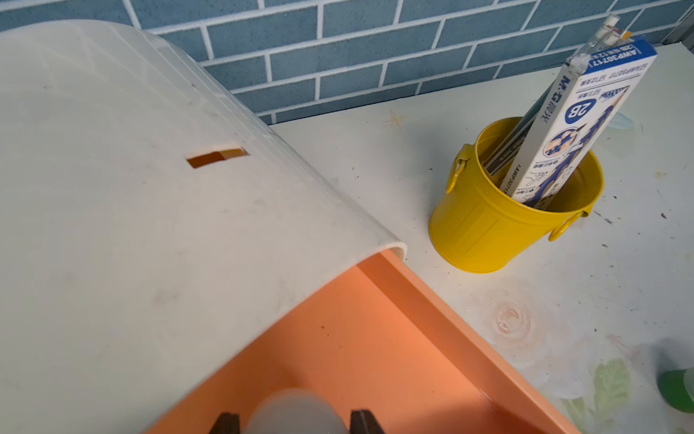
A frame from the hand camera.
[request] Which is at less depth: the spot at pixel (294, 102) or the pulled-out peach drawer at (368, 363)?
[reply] pulled-out peach drawer at (368, 363)
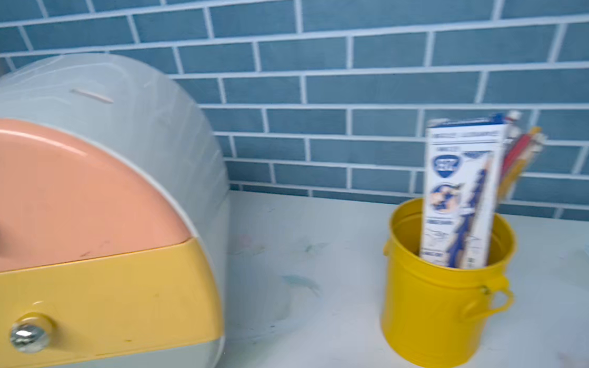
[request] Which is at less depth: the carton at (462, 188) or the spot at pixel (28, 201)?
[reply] spot at pixel (28, 201)
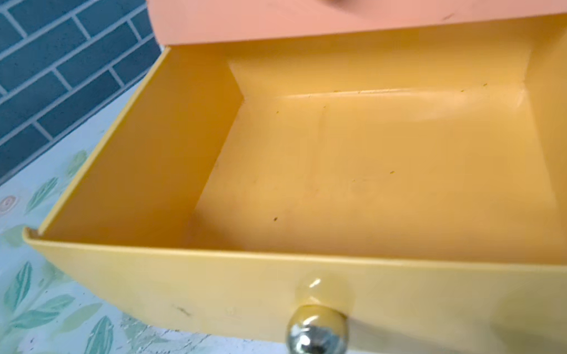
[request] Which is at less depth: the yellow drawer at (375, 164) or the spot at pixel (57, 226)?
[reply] spot at pixel (57, 226)
